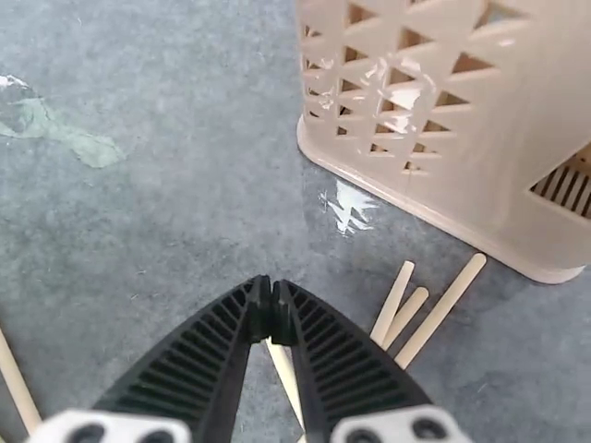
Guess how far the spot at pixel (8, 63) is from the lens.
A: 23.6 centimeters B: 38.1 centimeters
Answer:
A
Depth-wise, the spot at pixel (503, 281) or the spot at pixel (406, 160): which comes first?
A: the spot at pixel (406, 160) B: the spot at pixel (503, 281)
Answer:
A
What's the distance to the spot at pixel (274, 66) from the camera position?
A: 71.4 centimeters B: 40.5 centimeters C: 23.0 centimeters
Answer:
C
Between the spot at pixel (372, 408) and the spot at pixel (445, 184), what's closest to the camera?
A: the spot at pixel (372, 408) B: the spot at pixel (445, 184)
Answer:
A
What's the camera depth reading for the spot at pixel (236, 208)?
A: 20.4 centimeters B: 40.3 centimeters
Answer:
A
